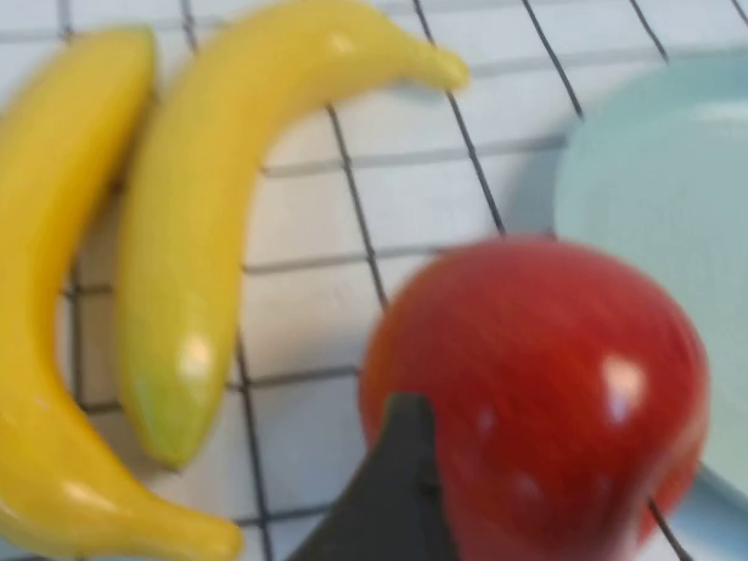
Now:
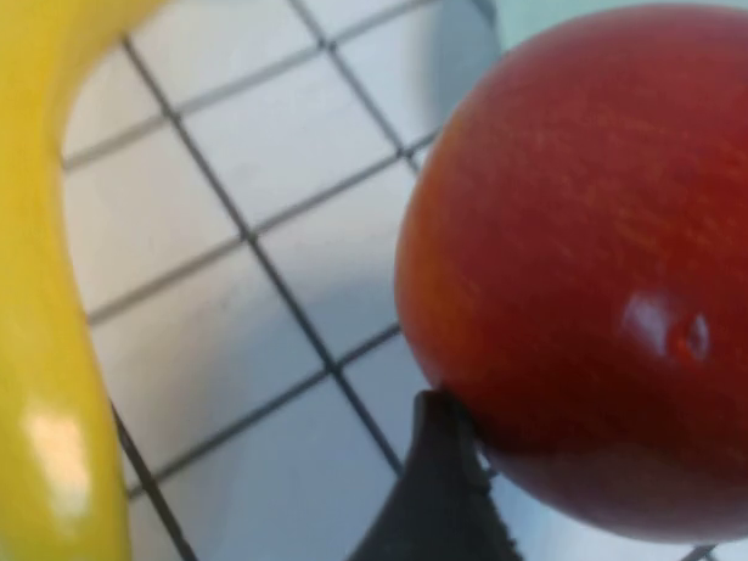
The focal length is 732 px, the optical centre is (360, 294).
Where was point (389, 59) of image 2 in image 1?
[514, 174]
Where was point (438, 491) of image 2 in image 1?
on the gripper
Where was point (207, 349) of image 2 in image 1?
[314, 318]
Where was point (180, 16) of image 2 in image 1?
[378, 105]
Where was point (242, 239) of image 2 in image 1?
[366, 256]
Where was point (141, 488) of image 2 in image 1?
[238, 388]
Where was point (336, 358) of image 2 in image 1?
hidden
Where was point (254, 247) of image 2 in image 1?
[372, 265]
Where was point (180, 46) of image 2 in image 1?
[371, 124]
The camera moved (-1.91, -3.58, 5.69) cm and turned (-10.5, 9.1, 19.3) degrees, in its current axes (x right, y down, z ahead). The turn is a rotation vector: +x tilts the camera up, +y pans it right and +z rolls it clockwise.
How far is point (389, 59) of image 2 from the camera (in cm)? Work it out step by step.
In image 1: (514, 174)
Lens distortion: small
Without the rotation = (514, 174) rotated by (10.5, -9.1, -19.3) degrees = (330, 9)
Shift in x = 330 - 389 = -59 px
Pixels from centre = 330 - 360 = -30 px
Depth = (focal length × move right - pixels from centre × move ahead) / shift = (732 × (-1.91) - (-30) × 5.69) / (-59) = (-1398.12 - (-170.7)) / (-59) = -1227.42 / (-59) = 20.8 cm
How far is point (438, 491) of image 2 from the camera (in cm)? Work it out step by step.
In image 1: it moves with the camera, so can't triangulate
Estimated depth ≈ 8.5 cm
